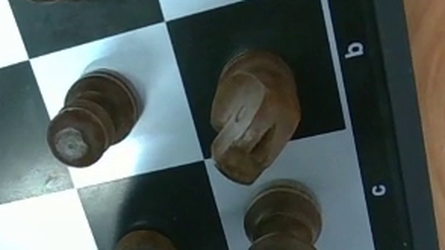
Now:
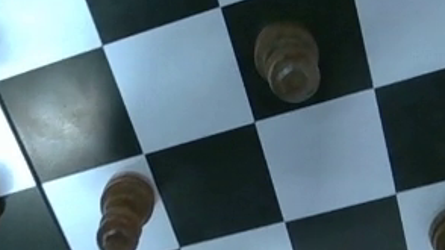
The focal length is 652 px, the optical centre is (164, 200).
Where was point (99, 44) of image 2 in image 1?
out of view
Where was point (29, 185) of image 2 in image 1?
out of view
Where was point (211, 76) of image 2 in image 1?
out of view
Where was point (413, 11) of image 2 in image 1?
out of view
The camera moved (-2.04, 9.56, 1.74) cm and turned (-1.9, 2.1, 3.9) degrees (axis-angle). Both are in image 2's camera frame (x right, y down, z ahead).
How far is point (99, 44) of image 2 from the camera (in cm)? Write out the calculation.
Same point in image 1: out of view, so can't triangulate
Depth: about 16.8 cm
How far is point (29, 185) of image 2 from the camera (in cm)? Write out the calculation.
Same point in image 1: out of view, so can't triangulate
Depth: about 18.8 cm
